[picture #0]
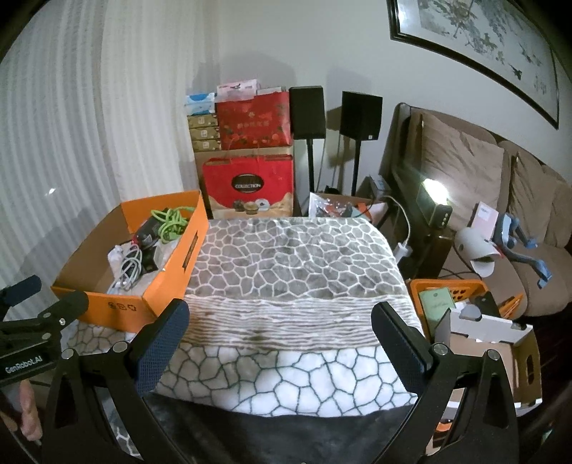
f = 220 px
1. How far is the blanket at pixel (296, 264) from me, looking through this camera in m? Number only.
0.392
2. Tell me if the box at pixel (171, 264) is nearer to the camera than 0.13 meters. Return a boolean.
False
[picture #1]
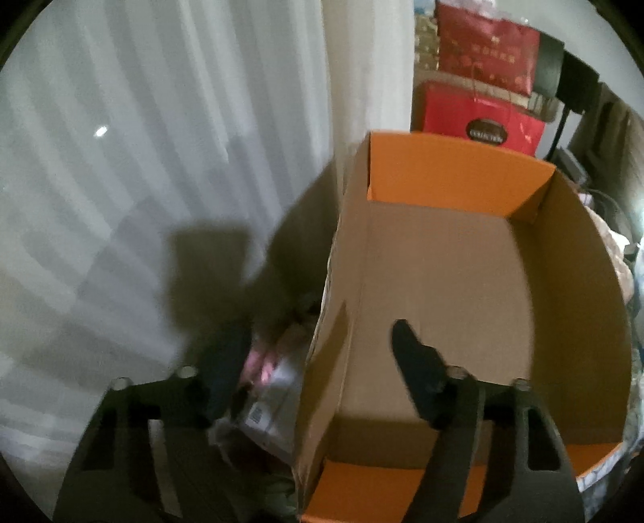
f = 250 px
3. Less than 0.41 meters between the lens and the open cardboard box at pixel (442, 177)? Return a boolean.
True
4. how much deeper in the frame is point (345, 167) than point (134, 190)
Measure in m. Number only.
0.144
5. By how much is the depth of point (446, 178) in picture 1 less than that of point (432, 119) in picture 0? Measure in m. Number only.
0.468
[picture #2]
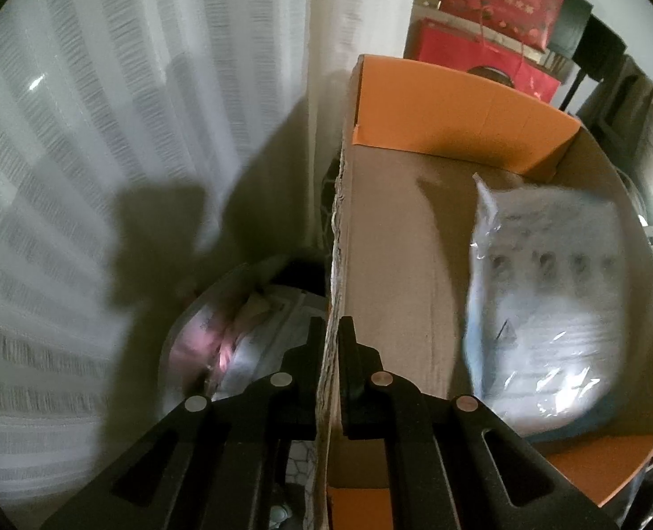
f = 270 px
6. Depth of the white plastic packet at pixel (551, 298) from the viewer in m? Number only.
0.140
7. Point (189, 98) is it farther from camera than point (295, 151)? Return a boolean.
False
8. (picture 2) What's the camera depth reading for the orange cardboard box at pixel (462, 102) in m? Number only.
0.180
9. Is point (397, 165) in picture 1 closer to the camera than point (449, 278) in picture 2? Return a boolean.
False
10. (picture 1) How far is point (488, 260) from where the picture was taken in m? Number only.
0.221
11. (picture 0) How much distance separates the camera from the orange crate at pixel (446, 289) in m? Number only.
0.374
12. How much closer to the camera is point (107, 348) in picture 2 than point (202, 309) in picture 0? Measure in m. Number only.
0.117
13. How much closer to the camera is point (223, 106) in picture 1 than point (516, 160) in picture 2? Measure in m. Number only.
0.047
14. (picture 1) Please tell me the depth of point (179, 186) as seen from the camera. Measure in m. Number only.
0.179
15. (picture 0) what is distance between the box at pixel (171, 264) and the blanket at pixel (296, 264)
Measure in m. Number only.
0.213
